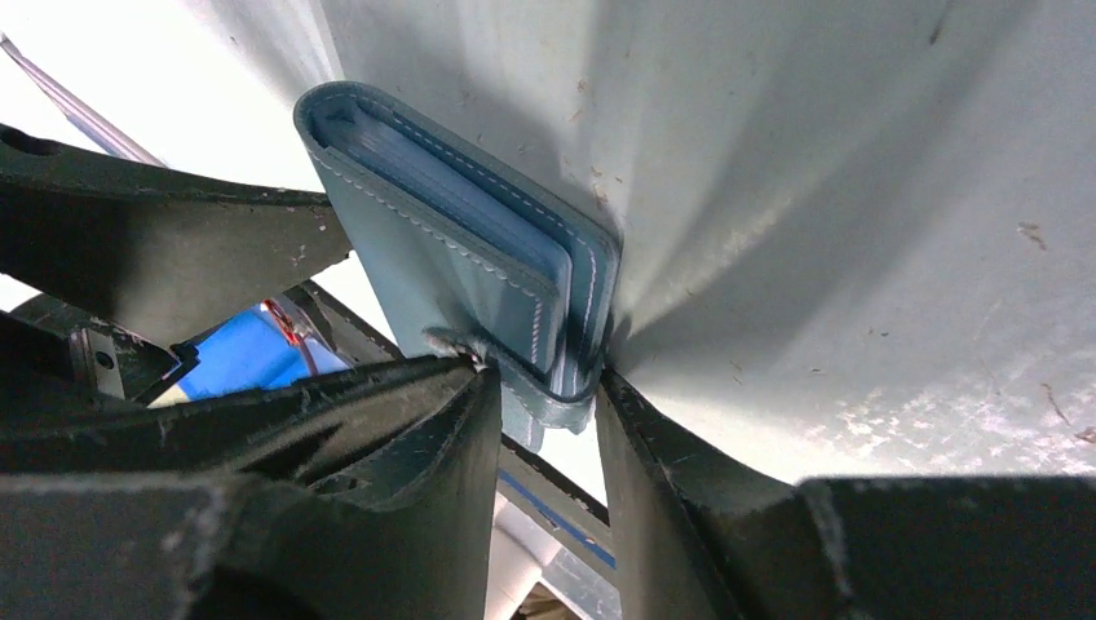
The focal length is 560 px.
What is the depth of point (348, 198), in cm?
11.7
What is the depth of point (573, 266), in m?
0.105
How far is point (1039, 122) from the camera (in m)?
0.048
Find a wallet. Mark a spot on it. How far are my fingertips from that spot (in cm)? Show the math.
Where the fingertips would meet: at (550, 376), depth ~ 14.9 cm
Wallet: at (489, 261), depth ~ 10.3 cm
Forward = object depth - fingertip depth = 10.3 - 14.9 = -4.6 cm
Right of the fingertips ~ -1.1 cm
Down from the fingertips ~ -2.7 cm
Total distance = sqrt(forward**2 + right**2 + down**2) = sqrt((-4.6)**2 + (-1.1)**2 + (-2.7)**2) = 5.4 cm
